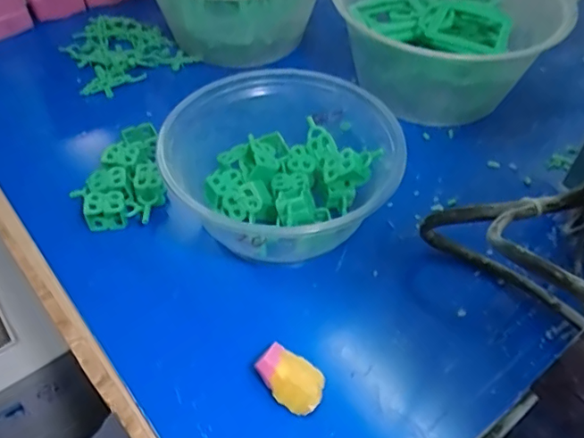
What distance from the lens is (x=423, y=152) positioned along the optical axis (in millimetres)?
376

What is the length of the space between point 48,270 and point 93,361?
69mm

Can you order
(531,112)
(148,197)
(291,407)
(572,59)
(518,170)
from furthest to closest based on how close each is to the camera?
(572,59) → (531,112) → (518,170) → (148,197) → (291,407)

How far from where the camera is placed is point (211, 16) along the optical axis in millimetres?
425

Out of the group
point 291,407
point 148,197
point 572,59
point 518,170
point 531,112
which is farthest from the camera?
point 572,59

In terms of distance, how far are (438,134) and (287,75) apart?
0.126 meters

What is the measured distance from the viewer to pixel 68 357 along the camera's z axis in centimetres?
44.6

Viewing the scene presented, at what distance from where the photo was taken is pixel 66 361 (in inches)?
17.61

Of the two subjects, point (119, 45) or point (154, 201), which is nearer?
point (154, 201)

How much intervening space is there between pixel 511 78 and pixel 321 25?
0.562ft

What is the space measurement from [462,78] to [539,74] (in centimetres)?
12.9

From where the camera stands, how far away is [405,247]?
12.73 inches

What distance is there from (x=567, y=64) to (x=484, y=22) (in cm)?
10.6

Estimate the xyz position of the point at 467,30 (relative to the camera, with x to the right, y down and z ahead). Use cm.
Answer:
(13.1, -14.0, 39.1)

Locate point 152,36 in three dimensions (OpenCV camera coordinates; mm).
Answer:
(-122, -160, 459)

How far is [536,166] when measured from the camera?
1.210ft

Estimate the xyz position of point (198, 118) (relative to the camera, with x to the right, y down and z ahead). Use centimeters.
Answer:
(-5.7, -6.2, 32.3)

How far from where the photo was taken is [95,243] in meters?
0.325

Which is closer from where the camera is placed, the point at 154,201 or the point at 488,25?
the point at 154,201

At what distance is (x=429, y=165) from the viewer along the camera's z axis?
0.368 m

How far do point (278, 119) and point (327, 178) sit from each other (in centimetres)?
6.4

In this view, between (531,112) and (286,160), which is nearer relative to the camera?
(286,160)

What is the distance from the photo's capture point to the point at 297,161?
1.102 feet
